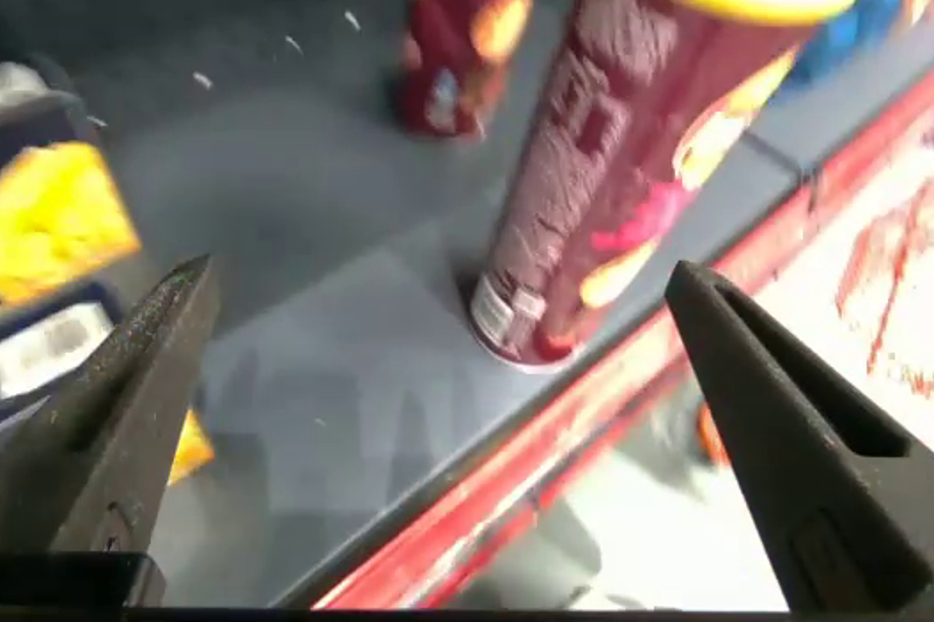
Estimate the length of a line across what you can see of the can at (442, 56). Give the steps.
Physical size: about 6.0 cm
Opposite edges: (405, 52), (505, 63)
Size in the image = sqrt((505 - 405)^2 + (63 - 52)^2) = 101 px
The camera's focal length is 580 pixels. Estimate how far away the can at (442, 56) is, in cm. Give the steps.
Depth = focal length * physical size / size in the image = 580 * 6.0 / 101 = 34.5 cm
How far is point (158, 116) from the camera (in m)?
0.355
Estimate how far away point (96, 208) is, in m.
0.274
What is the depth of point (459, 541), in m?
0.298
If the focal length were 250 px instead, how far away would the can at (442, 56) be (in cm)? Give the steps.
Depth = focal length * physical size / size in the image = 250 * 6.0 / 101 = 14.9 cm
